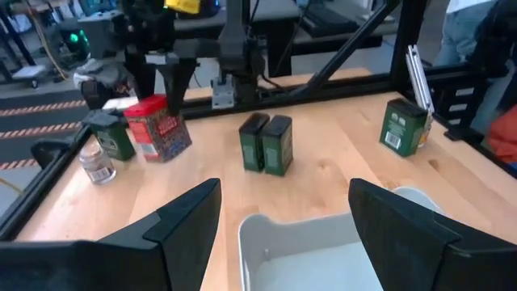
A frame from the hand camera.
Which of the image's two halves, right or left, should you print if you want the red-lidded spice container at (158, 128) out of the print?
right
Suppose a toy car drives from the dark green box at (405, 115) straight to the photo's right side. Does it have to cross the middle of the photo?
no
If the dark green box at (405, 115) were pushed a little toward the right edge of the frame, would it get farther from the centre?
yes
